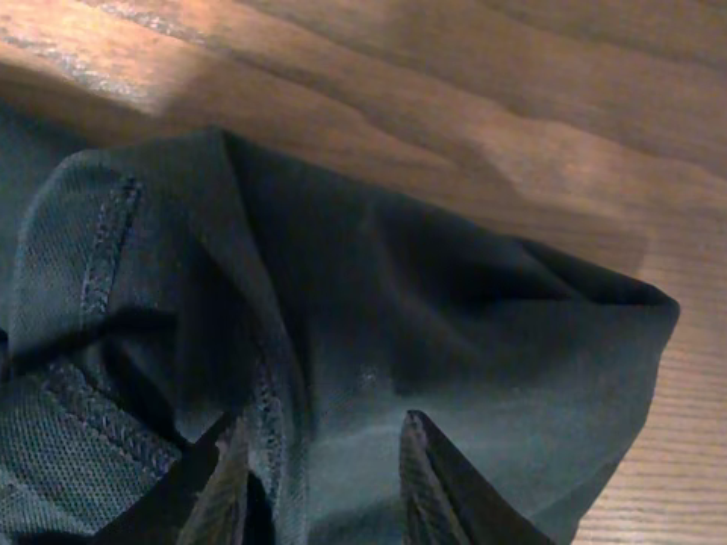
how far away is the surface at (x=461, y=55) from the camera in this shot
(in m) About 0.152 metres
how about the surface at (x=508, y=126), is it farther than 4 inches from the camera Yes
